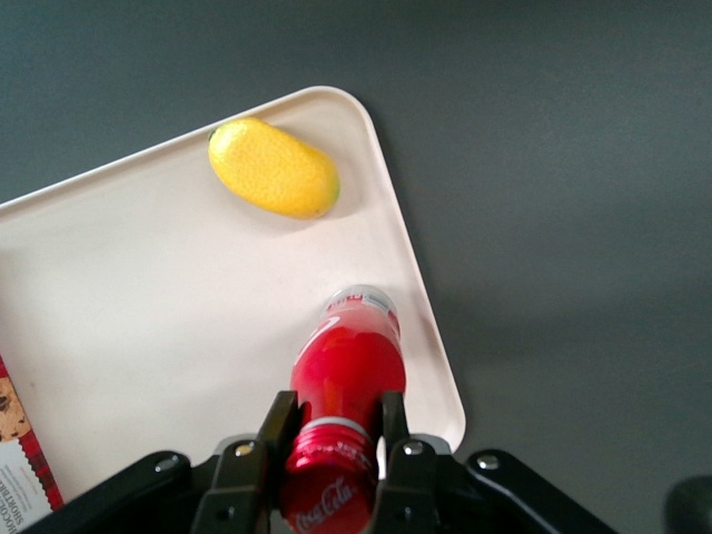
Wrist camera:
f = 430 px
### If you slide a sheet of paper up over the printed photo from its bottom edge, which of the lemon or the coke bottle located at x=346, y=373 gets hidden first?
The coke bottle.

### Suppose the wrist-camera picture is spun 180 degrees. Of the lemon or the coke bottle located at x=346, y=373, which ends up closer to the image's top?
The coke bottle.

